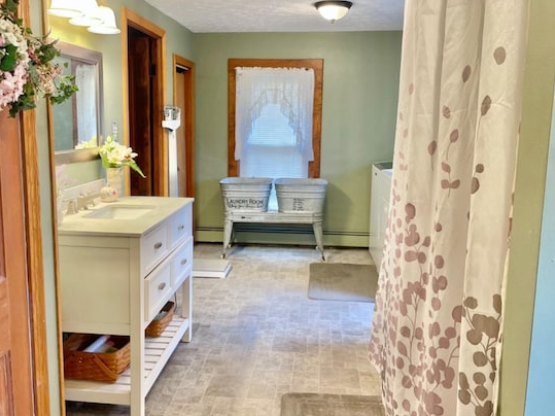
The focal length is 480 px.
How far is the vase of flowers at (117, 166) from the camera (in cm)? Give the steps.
Endpoints: (110, 137), (111, 199)
True size ≈ 36.3 cm
Apparent size = √((111 − 110)² + (199 − 137)²) = 62 px
Distance from the camera = focal length × true size ÷ apparent size = 480 × 36.3 ÷ 62 = 281.0 cm
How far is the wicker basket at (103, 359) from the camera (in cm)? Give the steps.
Endpoints: (63, 358), (130, 358)
True size ≈ 31.7 cm
Apparent size = 130 − 63 = 67 px
Distance from the camera = focal length × true size ÷ apparent size = 480 × 31.7 ÷ 67 = 227.1 cm
